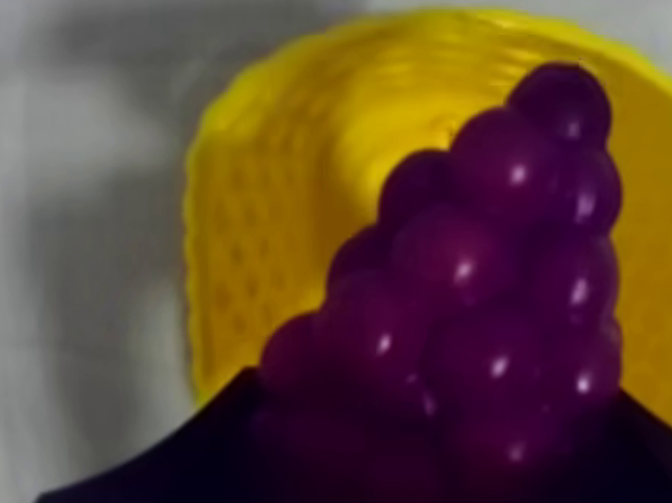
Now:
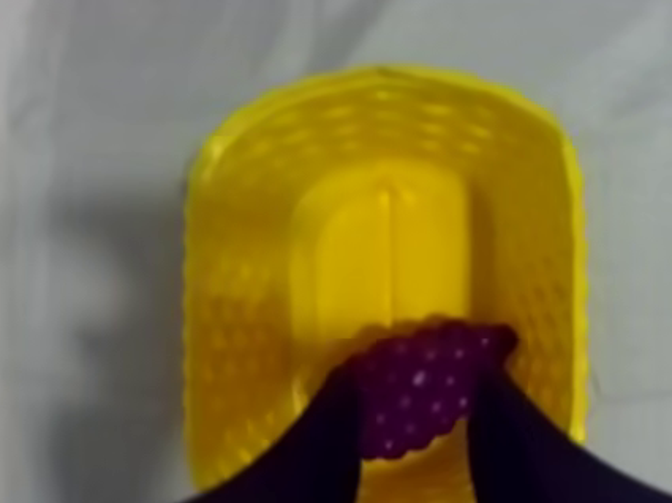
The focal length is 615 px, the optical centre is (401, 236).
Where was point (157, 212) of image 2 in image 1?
[153, 156]
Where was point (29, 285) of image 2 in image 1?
[10, 244]
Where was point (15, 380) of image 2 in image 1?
[6, 351]
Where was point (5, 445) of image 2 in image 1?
[4, 420]
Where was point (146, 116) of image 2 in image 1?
[133, 34]
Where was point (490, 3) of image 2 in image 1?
out of view
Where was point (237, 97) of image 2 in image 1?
[249, 7]
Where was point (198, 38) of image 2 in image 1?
out of view
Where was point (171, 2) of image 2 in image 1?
out of view
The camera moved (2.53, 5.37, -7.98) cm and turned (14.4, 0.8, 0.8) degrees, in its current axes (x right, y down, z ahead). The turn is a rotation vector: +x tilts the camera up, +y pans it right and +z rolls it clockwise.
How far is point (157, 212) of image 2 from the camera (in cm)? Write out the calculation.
In image 1: (153, 156)
Lens distortion: too large to triangulate
Estimated depth ≈ 39.4 cm
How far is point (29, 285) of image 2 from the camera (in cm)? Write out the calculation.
In image 1: (10, 244)
Lens distortion: too large to triangulate
Estimated depth ≈ 39.6 cm
